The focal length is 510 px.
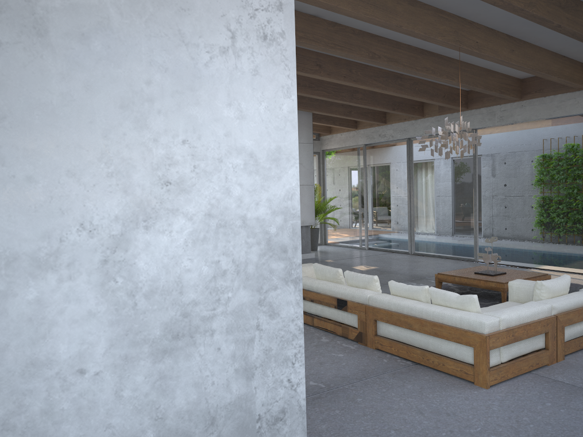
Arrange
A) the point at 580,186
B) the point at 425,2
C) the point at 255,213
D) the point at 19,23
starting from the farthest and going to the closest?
1. the point at 580,186
2. the point at 425,2
3. the point at 255,213
4. the point at 19,23

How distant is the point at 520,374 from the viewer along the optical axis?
4.17 meters

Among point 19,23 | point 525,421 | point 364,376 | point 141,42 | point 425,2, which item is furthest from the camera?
point 425,2

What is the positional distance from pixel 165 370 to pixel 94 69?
0.93 meters

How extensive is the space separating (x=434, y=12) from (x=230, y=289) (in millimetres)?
5753

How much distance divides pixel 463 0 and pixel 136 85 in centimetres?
569

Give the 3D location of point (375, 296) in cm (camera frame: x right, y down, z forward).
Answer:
(83, 77, 502)

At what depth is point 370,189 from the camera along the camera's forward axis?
13.2 meters

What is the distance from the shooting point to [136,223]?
5.03 ft

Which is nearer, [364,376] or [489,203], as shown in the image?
[364,376]

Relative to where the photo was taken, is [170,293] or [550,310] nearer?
[170,293]

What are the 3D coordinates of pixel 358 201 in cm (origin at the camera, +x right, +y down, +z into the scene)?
(177, -45, 1344)

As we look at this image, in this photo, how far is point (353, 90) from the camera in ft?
33.5

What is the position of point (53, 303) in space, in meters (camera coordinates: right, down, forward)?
(-0.66, 0.24, 1.41)

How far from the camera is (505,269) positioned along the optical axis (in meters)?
7.38

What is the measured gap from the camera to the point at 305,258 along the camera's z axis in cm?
1185

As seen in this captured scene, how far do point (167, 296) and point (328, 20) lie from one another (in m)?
6.12

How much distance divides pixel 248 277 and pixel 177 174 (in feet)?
1.40

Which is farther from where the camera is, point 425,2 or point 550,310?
point 425,2

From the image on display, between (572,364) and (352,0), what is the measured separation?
4.25 meters

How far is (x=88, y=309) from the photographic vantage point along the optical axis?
4.81ft

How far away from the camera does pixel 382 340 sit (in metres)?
4.89

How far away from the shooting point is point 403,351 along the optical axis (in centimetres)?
467
